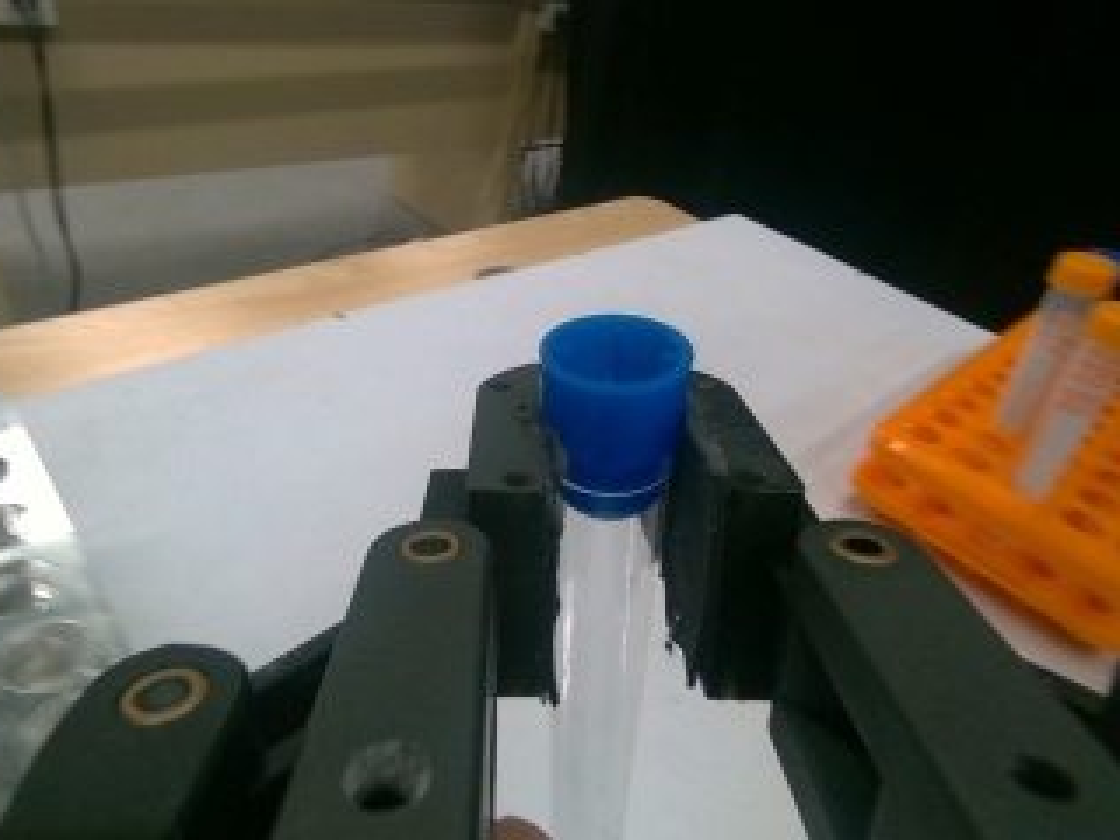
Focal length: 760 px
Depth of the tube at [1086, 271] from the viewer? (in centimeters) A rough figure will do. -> 30 centimeters
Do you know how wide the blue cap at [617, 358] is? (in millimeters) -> 17 millimeters
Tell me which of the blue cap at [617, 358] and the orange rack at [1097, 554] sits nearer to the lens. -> The blue cap
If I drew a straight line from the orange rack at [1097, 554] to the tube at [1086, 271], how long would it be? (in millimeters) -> 110 millimeters
